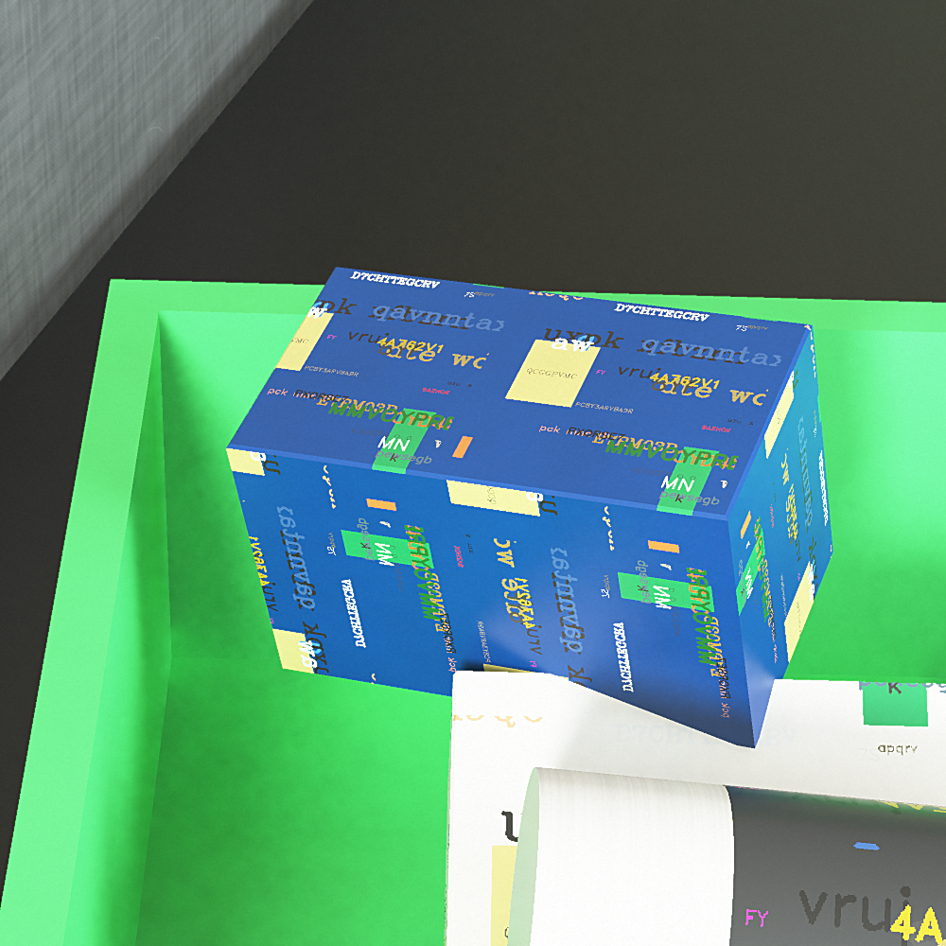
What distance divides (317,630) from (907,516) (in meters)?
0.187

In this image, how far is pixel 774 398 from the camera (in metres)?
0.700

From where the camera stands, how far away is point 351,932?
0.801 meters

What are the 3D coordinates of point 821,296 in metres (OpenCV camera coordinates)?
(0.115, -0.058, 1.043)

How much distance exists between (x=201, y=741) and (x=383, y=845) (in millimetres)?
63

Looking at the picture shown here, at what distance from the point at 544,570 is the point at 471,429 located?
35 millimetres

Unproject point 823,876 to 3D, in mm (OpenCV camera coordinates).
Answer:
(71, 82, 644)

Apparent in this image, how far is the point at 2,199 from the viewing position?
3.282ft

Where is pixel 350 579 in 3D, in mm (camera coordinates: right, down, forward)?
(-28, 25, 731)

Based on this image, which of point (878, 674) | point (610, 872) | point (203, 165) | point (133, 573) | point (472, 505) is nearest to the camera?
point (610, 872)

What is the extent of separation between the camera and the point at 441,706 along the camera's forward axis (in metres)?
0.871

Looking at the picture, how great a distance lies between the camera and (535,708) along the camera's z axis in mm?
725

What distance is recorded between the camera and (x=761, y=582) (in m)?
0.706

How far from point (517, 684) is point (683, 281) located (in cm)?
34.5

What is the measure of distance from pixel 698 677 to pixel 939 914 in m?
0.092

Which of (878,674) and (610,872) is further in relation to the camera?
(878,674)

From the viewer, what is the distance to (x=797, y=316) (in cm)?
81.9

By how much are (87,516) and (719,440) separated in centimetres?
15.4

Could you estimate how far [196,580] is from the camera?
0.867 meters

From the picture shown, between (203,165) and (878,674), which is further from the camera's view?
(203,165)

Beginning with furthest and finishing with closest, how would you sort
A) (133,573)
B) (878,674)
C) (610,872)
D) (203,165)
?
1. (203,165)
2. (878,674)
3. (133,573)
4. (610,872)

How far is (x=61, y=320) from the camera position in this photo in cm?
101.9

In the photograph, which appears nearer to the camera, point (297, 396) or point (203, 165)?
point (297, 396)
